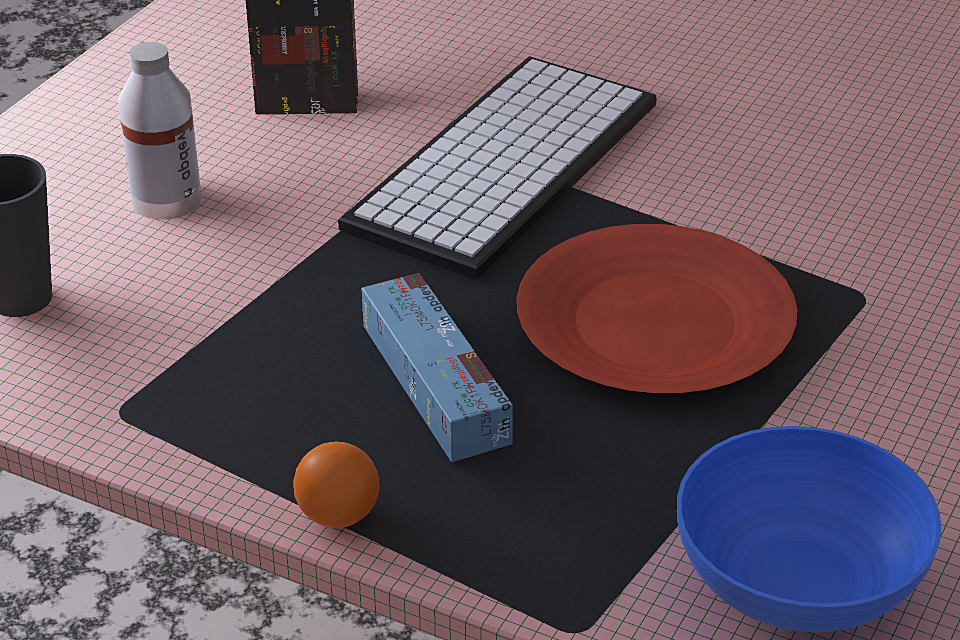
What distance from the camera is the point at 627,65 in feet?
5.877

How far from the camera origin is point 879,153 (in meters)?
1.673

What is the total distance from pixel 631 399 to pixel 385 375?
0.591 feet

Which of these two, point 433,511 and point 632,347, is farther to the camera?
point 632,347

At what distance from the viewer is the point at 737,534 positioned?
1.295 metres

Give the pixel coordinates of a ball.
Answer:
[336,484]

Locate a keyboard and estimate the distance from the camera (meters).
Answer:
(498, 166), 1.629 meters

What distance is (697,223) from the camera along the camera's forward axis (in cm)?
159.3

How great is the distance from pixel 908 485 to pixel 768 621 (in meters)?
0.144

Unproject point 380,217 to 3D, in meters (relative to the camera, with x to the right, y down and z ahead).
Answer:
(-0.079, -0.082, 1.571)

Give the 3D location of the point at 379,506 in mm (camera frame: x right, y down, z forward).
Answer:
(-68, 126, 1330)

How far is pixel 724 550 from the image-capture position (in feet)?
4.207

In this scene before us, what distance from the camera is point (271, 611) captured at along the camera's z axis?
229.4cm

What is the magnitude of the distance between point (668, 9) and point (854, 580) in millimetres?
765

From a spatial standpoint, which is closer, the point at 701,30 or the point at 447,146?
the point at 447,146

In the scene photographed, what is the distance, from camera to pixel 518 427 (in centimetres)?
139.4

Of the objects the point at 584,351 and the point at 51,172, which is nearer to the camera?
the point at 584,351

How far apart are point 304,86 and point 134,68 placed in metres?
0.211

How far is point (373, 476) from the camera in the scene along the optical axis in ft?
4.245
